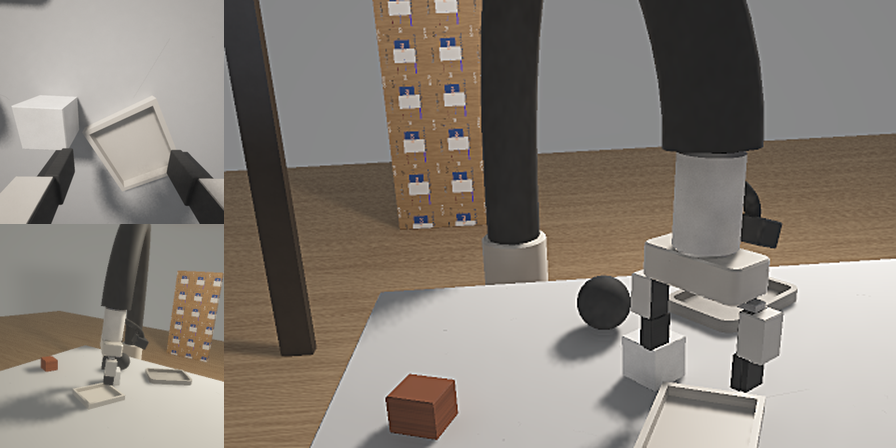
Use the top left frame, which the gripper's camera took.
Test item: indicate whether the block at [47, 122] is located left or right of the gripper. Left
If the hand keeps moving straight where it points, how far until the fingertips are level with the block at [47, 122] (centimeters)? 0.7 centimeters
